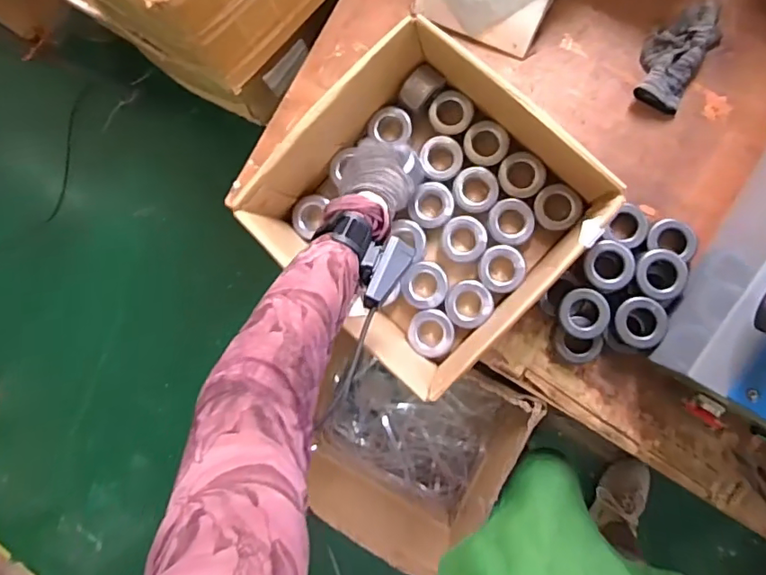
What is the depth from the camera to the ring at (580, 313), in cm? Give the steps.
Edge pixels: (557, 313), (610, 313)
Actual size across the line of sight ~ 6.8 cm
Apparent size = 610 - 557 = 53 px
Focal length ~ 530 px
Depth = focal length * actual size / apparent size = 530 * 6.8 / 53 = 68.0 cm
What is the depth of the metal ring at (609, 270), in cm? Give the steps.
Edge pixels: (608, 239), (608, 294)
Actual size across the line of sight ~ 6.8 cm
Apparent size = 294 - 239 = 55 px
Depth = focal length * actual size / apparent size = 530 * 6.8 / 55 = 65.5 cm
